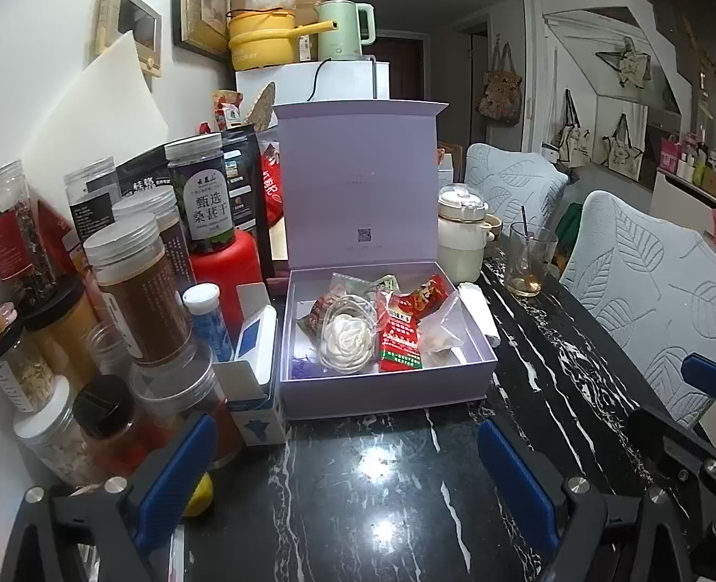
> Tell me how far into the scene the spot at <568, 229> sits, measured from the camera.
Around 72.8 inches
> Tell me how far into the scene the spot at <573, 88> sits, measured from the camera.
Around 60.7 inches
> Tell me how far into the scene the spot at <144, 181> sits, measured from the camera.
Around 12.7 inches
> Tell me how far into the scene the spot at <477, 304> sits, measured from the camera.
Around 18.1 inches
